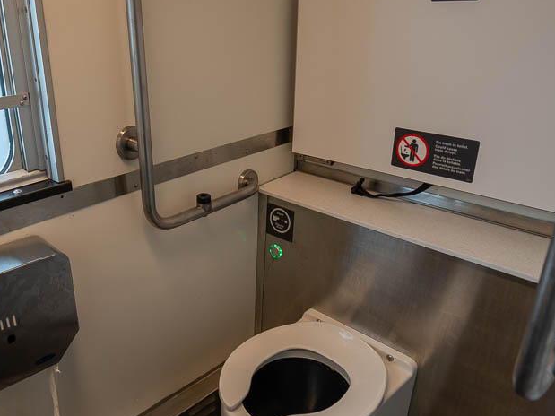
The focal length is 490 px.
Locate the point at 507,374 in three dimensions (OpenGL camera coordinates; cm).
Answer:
(56, -42, -138)

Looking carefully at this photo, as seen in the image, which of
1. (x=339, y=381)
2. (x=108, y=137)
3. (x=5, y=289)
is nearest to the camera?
(x=5, y=289)

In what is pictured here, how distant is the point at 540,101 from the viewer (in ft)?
4.23

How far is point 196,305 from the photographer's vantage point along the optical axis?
66.3 inches

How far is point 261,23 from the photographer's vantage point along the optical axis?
1.57m

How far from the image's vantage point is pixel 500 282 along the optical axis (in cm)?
134

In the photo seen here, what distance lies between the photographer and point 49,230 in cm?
116

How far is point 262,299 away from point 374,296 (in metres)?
0.50

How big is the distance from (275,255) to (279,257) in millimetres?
17

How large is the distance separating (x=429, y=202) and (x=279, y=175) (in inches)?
20.2

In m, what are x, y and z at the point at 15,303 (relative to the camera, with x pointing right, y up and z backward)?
(-0.57, -0.21, -0.99)

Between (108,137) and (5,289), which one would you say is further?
(108,137)

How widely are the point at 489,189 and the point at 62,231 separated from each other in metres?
1.11

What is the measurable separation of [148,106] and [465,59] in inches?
31.6

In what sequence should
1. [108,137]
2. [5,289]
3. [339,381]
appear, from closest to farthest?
[5,289] < [108,137] < [339,381]

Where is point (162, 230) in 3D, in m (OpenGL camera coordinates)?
(-0.35, -0.07, -1.46)

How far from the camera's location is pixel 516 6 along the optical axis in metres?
1.26

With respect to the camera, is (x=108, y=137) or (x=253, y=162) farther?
(x=253, y=162)

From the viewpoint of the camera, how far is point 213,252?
1673 millimetres

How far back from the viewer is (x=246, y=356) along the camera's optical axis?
1.48 meters

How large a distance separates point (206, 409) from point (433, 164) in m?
1.11

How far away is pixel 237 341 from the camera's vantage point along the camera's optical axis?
1938 millimetres
